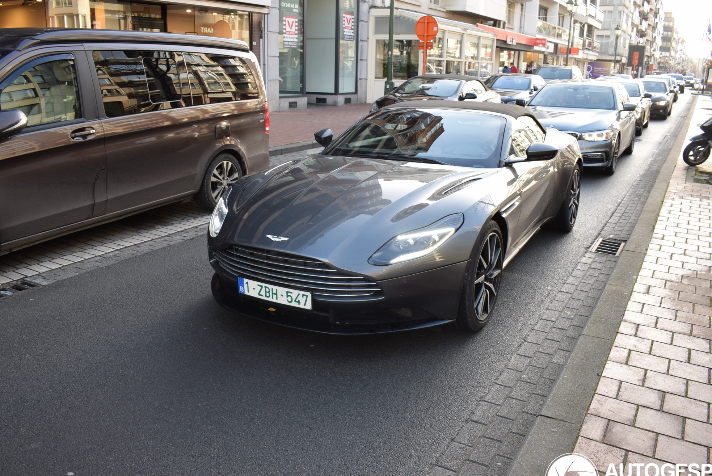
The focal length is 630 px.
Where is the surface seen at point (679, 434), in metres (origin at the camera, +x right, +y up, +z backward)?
(1.58, -0.96, -3.06)

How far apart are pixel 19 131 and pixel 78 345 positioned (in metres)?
2.10

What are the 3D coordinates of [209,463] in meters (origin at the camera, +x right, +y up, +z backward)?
(-0.67, -1.03, -2.85)

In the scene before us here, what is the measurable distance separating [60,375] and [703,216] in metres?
7.23

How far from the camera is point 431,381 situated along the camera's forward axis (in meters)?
3.67

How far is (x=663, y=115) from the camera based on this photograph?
2498 centimetres

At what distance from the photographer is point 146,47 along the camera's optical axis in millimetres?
6412

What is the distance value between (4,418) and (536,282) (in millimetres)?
4085

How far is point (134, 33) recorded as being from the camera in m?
6.36

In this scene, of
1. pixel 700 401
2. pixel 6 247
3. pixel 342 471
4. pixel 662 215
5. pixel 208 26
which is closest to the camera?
pixel 342 471

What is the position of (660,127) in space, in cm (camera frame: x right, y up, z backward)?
(1039, 377, -2151)

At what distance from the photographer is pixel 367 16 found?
26.0 meters

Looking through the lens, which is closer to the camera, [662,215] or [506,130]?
[506,130]

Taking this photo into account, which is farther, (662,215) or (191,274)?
(662,215)

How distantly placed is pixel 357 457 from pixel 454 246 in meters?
1.47

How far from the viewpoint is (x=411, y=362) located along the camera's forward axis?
389cm

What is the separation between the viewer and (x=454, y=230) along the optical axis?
3927mm

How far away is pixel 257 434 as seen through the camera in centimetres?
309

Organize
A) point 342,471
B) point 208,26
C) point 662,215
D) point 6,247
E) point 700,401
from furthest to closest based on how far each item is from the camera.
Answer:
point 208,26, point 662,215, point 6,247, point 700,401, point 342,471

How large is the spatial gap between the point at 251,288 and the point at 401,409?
1179 mm

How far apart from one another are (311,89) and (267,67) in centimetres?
645

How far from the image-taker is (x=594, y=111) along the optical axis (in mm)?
11801

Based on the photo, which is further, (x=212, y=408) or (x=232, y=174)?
(x=232, y=174)
